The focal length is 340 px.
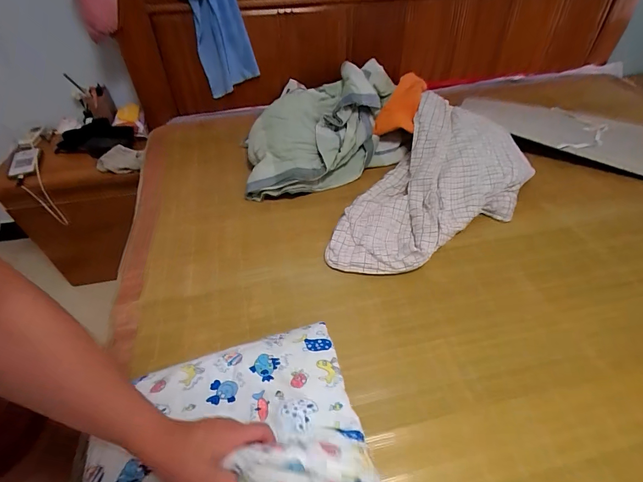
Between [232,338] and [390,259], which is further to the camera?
[390,259]

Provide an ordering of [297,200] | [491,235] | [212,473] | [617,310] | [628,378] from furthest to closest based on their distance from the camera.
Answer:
[297,200] → [491,235] → [617,310] → [628,378] → [212,473]

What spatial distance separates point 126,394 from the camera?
1.118ft

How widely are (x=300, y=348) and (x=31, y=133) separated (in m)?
1.335

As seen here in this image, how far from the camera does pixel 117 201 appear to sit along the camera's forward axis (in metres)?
1.059

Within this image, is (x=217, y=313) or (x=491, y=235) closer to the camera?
(x=217, y=313)

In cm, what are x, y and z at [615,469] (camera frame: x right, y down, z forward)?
(39.2, 30.5, 45.6)

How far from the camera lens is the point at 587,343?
0.567 metres

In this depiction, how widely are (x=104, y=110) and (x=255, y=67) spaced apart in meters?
0.545

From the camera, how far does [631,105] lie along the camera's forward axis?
108.2 cm

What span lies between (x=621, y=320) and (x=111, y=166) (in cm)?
129.0

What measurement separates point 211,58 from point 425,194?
79.0 centimetres

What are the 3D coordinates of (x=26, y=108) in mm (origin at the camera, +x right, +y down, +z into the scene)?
(-1002, -449, 1160)

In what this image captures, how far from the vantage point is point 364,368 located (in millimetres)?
546

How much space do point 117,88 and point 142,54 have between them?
15.7cm

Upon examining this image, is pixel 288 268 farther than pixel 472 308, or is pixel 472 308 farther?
pixel 288 268

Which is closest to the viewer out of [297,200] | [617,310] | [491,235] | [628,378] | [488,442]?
[488,442]

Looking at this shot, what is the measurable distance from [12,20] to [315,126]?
0.963 metres

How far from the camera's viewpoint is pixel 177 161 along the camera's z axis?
117.2 centimetres

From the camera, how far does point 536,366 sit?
546mm

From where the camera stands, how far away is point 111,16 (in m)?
0.974

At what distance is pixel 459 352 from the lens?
569 mm

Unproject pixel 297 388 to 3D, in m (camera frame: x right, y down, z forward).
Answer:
(-0.033, 0.197, 0.454)
